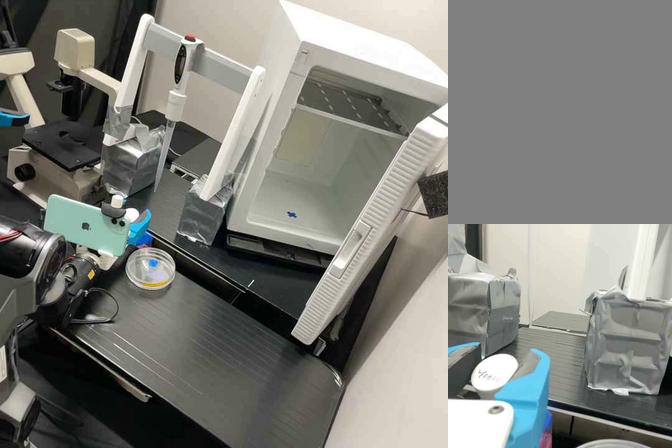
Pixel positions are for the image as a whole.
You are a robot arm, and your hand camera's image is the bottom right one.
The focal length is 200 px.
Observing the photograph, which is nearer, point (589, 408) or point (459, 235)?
point (589, 408)

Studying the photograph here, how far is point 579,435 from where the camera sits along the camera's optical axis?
0.225 meters

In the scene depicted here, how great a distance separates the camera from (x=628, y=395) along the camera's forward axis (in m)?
0.244

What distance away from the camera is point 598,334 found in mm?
233

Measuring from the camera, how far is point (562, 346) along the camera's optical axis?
1.275ft

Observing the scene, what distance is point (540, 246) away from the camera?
41.61 inches

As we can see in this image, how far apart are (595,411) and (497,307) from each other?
0.200 meters

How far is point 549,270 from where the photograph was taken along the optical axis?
1075mm

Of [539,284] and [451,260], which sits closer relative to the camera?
[451,260]

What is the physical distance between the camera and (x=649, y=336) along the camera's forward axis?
0.755 ft

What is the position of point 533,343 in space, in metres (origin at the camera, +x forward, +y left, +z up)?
(0.391, 0.051, -0.014)

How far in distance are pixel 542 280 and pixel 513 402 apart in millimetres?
1075

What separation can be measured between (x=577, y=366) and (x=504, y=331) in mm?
133

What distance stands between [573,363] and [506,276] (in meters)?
0.224

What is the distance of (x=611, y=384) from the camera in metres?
0.248

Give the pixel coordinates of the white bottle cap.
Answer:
(495, 372)

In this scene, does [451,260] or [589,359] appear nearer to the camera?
[589,359]

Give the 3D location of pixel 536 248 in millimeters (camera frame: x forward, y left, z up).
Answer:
(1064, 122, 455)
